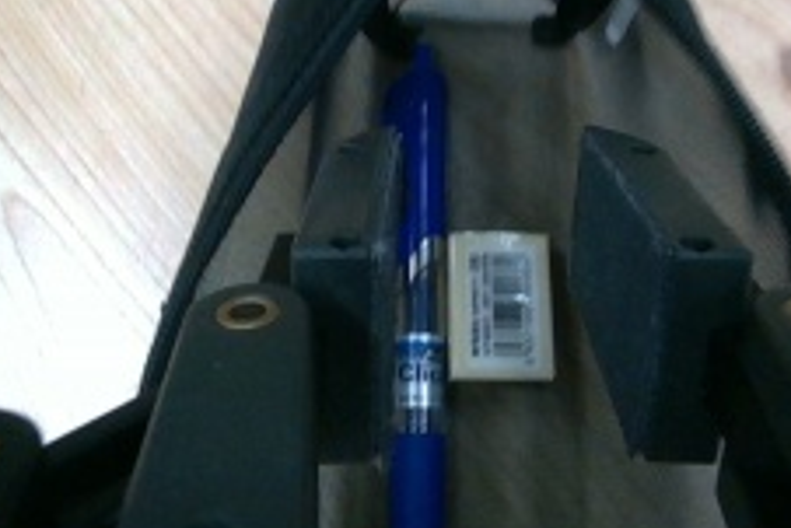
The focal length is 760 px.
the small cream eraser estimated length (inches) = 1.3
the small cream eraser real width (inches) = 0.9
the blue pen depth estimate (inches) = 7.4
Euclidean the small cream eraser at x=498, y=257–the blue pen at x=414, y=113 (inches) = 1.7
